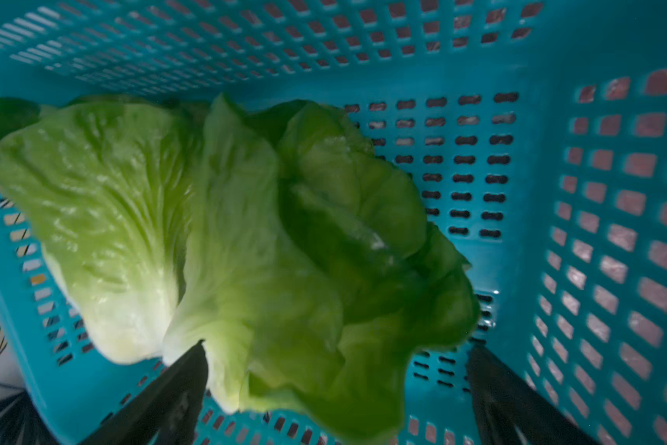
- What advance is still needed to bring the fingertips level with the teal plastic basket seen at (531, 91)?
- 0.064 m or so.
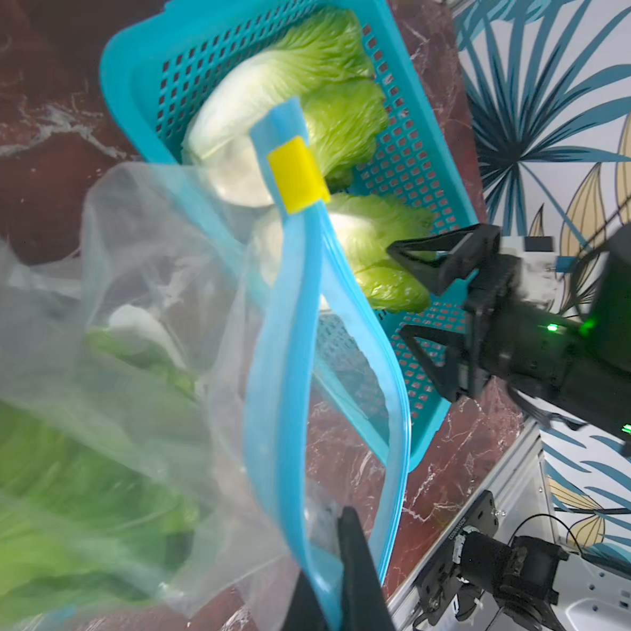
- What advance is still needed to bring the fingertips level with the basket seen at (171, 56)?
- 0.193 m or so.
